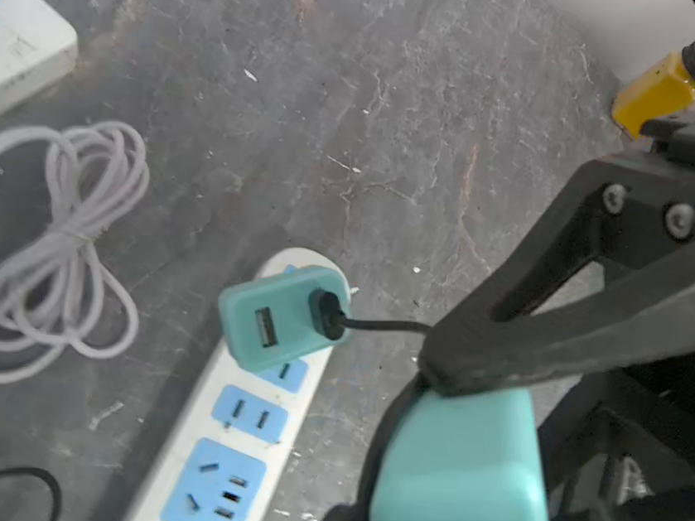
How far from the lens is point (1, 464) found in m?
0.28

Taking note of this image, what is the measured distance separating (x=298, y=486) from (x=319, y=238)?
0.13m

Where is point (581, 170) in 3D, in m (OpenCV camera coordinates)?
(0.063, -0.022, 0.138)

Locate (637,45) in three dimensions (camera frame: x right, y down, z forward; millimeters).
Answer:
(342, -239, 583)

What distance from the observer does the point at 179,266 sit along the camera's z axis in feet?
1.09

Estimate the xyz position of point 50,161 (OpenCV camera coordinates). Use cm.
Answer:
(-14.6, -5.0, 32.6)

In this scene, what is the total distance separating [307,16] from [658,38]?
41.7 cm

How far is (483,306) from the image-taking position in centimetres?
11.3

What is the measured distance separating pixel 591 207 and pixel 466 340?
0.176ft

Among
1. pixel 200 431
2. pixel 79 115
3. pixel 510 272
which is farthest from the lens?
pixel 79 115

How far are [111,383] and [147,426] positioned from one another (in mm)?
26

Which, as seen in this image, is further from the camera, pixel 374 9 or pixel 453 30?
pixel 453 30

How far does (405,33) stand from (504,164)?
132 millimetres

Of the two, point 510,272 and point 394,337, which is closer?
point 510,272

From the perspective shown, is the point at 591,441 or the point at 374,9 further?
the point at 374,9

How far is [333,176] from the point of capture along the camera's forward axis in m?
0.39

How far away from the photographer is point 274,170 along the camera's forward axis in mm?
371

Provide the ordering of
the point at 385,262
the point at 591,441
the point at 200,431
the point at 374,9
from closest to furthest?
the point at 591,441 → the point at 200,431 → the point at 385,262 → the point at 374,9

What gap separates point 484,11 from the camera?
0.51 m

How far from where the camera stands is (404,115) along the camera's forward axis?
427 mm

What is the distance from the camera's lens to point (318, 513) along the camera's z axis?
12.52 inches

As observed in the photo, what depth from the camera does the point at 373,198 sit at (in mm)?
392

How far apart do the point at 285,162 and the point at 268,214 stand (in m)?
0.04
